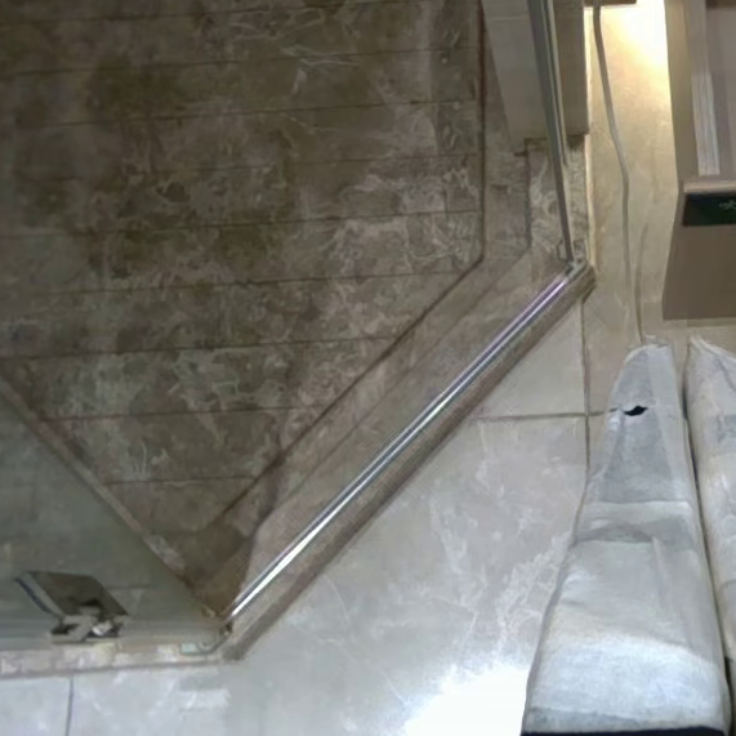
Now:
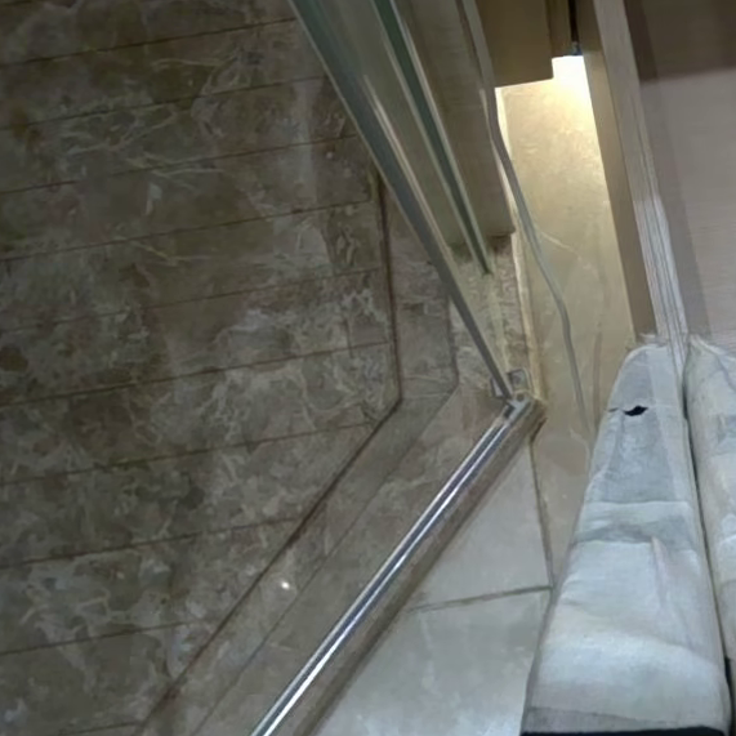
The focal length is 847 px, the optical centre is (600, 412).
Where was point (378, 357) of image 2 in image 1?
[468, 222]
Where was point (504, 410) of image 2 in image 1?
[565, 269]
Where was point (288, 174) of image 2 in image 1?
[409, 72]
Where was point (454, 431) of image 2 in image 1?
[524, 281]
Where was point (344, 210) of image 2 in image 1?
[452, 105]
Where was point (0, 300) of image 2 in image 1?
[171, 147]
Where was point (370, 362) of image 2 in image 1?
[461, 225]
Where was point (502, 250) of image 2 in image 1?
[576, 147]
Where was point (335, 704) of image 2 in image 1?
[407, 483]
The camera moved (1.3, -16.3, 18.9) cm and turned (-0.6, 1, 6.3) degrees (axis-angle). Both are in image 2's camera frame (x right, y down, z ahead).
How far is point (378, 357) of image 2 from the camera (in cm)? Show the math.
Same point in image 1: (468, 222)
Lens distortion: small
Corrected for the turn = (468, 222) rotated by (0.6, -1, -6.3) degrees = (432, 229)
Parallax in y = 229 - 357 = -128 px
Pixels from centre = 229 - 412 = -183 px
Depth = (focal length * move down - pixels from centre * move ahead) / parallax = (847 * (-16.3) - (-183) * 18.9) / (-128) = (-13806.1 - (-3458.7)) / (-128) = -10347.4 / (-128) = 80.8 cm
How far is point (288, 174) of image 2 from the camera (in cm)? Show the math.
Same point in image 1: (409, 72)
Lens distortion: small
Corrected for the turn = (409, 72) rotated by (0.6, -1, -6.3) degrees = (356, 84)
Parallax in y = 84 - 174 = -90 px
Pixels from centre = 84 - 412 = -328 px
Depth = (focal length * move down - pixels from centre * move ahead) / parallax = (847 * (-16.3) - (-328) * 18.9) / (-90) = (-13806.1 - (-6199.2)) / (-90) = -7606.9 / (-90) = 84.5 cm
